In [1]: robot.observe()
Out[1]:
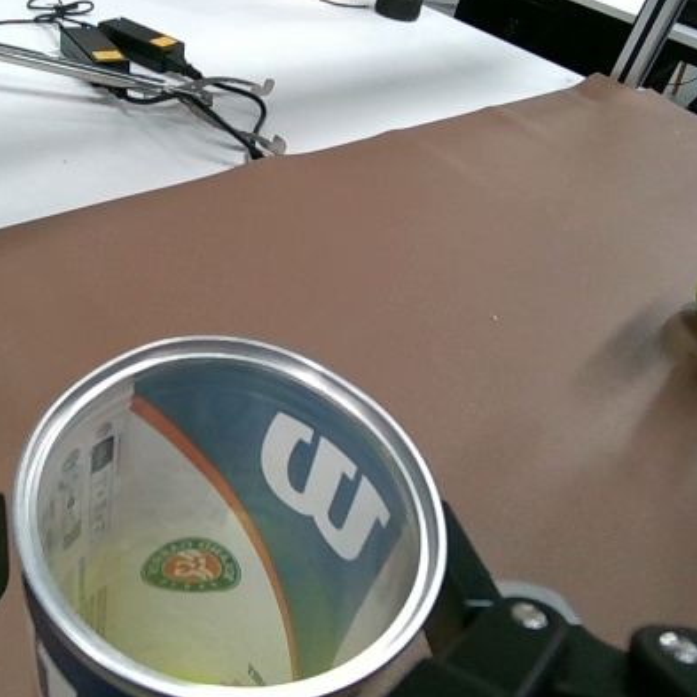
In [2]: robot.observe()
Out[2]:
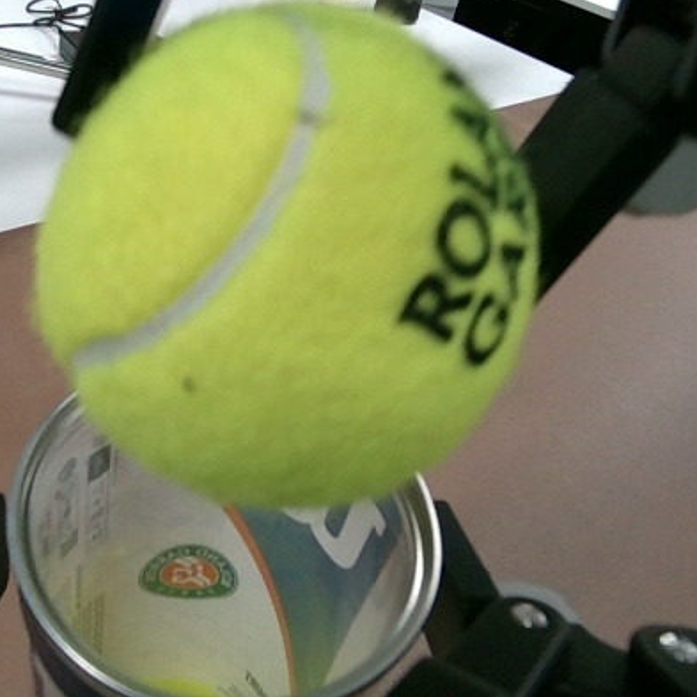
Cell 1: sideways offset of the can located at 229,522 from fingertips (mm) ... right 4
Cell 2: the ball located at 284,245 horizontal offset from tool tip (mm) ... right 14
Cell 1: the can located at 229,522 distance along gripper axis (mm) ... 9
